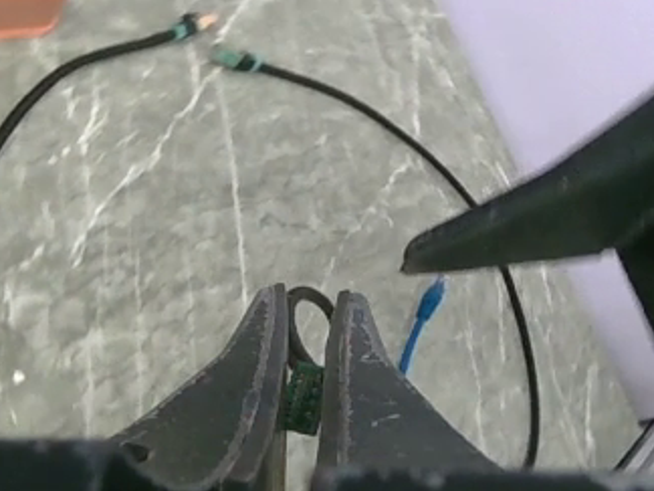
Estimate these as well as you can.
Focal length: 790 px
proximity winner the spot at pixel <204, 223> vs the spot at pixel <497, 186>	the spot at pixel <204, 223>
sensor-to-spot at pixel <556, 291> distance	0.776 m
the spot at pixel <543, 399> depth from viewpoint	0.683 m
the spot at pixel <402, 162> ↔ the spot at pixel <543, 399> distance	0.238 m
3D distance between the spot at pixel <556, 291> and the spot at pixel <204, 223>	0.423 m
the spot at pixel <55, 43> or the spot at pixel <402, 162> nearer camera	the spot at pixel <55, 43>
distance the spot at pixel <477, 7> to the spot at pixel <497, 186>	0.227 m
